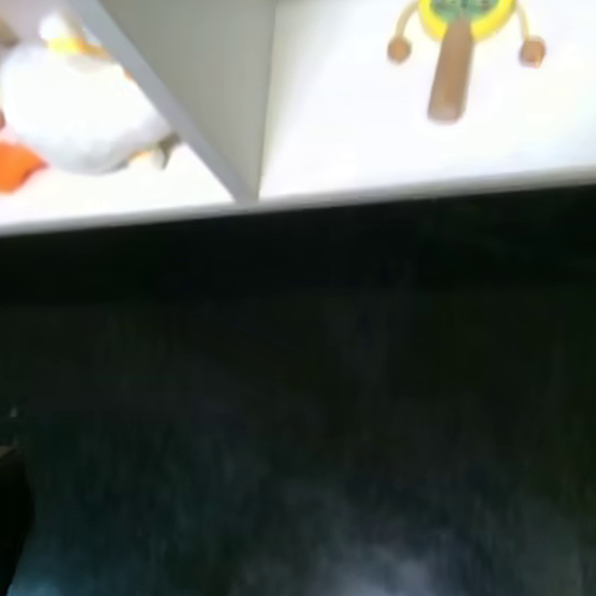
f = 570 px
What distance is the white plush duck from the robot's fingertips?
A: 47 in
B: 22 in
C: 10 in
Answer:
C: 10 in
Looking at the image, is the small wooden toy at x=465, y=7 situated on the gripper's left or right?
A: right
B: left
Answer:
A: right
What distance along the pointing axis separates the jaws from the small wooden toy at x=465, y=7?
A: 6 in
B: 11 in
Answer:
B: 11 in
